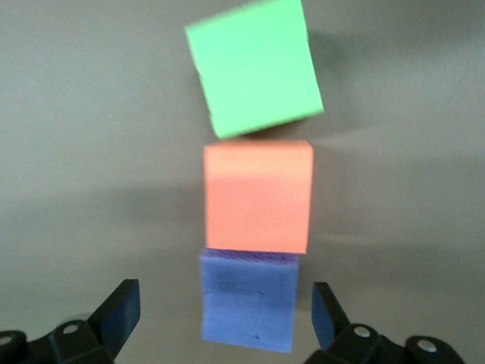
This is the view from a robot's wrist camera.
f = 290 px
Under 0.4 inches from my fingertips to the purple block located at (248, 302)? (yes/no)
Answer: No
